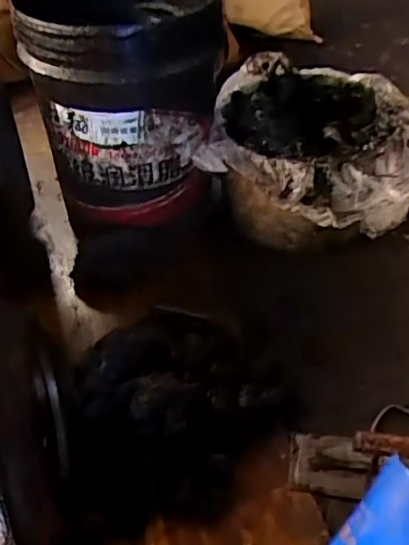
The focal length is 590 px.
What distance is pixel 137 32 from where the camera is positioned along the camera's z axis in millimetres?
710

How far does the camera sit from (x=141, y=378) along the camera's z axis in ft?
2.403

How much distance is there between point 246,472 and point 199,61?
1.786 ft

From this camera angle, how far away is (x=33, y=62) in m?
0.787

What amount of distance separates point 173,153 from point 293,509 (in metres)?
0.512

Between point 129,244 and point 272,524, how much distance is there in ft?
1.539

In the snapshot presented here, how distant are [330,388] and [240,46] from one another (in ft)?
3.305

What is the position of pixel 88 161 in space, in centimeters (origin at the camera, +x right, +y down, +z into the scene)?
(-16.9, -16.1, 86.1)

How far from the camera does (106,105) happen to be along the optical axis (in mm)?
780

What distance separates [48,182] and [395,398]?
72.0 cm

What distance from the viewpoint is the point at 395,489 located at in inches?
15.03

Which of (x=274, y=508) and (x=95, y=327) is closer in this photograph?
(x=274, y=508)

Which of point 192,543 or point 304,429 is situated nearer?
point 192,543

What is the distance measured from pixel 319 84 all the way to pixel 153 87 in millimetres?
391

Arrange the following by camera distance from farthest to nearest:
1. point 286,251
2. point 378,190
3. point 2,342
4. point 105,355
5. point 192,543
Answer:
point 286,251 → point 378,190 → point 105,355 → point 192,543 → point 2,342

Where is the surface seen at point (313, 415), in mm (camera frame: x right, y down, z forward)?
(140, 184, 753)

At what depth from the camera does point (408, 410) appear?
754 millimetres

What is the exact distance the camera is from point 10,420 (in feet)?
1.498

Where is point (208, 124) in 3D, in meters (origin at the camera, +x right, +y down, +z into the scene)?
(0.007, -0.226, 0.908)

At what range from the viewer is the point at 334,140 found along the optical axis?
1022mm

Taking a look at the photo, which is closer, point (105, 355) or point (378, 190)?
point (105, 355)

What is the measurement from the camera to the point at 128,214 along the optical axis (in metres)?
0.925

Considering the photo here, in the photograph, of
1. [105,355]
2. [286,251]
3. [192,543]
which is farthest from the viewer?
[286,251]
